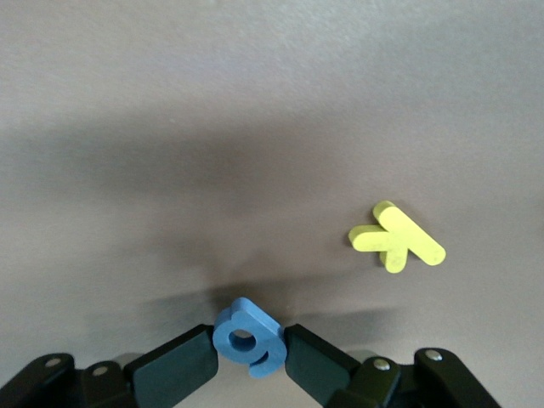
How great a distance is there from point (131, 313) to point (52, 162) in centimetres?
6.8

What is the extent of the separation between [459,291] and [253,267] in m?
0.09

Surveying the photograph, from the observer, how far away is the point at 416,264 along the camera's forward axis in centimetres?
13.5

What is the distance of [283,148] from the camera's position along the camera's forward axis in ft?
0.39

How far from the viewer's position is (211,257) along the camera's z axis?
0.13 meters

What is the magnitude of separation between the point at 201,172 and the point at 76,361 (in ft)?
0.36

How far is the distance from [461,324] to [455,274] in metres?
0.03

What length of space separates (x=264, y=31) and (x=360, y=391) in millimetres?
116

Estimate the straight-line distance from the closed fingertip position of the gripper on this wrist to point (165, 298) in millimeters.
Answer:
48

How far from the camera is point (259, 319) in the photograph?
0.404 ft

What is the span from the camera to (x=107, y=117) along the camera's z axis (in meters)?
0.11

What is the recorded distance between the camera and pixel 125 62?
0.11 metres

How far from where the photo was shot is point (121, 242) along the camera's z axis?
0.421 ft

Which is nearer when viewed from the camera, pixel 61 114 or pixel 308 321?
pixel 61 114

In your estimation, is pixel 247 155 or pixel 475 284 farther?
pixel 475 284

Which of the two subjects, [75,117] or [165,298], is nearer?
[75,117]

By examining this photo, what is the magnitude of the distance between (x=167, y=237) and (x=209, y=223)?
0.02 m

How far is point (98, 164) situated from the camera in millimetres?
118

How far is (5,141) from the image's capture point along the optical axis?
0.374 ft

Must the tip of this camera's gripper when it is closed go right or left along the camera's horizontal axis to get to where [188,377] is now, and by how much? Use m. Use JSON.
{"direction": "left", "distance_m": 0.017}

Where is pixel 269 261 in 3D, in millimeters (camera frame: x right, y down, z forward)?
(-2, 23, 133)

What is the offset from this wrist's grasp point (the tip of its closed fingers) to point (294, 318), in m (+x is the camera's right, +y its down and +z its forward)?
(0.020, -0.011, -0.021)

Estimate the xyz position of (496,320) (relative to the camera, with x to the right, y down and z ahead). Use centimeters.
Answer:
(10.0, 5.2, 14.6)

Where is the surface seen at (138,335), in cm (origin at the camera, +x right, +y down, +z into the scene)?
(-6.0, 5.7, 14.4)
